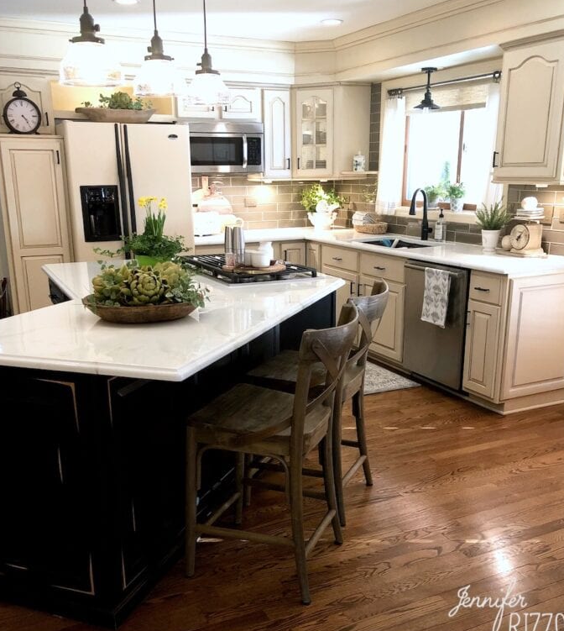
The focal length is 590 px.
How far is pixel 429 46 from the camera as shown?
13.8ft

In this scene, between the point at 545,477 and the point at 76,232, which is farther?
the point at 76,232

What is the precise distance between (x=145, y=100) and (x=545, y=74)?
3.24m

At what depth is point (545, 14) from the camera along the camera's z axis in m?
3.36

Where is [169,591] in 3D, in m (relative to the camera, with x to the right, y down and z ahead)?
(-0.40, 0.98, 2.09)

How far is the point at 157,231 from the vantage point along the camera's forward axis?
2.94 metres

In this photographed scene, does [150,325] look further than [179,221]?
No

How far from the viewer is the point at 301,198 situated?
234 inches

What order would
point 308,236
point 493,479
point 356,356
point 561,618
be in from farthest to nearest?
point 308,236 > point 493,479 > point 356,356 > point 561,618

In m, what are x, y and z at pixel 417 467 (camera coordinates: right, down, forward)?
(0.69, 0.77, 2.98)

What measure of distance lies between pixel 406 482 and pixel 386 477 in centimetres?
10

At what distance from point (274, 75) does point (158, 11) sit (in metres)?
1.33

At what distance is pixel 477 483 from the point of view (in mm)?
2828

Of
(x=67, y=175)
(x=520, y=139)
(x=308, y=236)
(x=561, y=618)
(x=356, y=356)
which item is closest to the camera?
(x=561, y=618)

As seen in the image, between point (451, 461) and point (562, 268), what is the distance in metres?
1.37

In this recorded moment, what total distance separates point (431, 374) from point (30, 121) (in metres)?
3.51

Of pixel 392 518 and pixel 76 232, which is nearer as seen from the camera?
pixel 392 518

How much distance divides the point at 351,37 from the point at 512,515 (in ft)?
13.2

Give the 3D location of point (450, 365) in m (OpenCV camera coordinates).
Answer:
(1.09, 0.33, 3.81)

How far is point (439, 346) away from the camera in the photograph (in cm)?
388

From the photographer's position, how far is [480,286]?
3521 mm

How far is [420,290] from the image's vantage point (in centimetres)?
393

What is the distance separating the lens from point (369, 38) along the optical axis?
4781mm
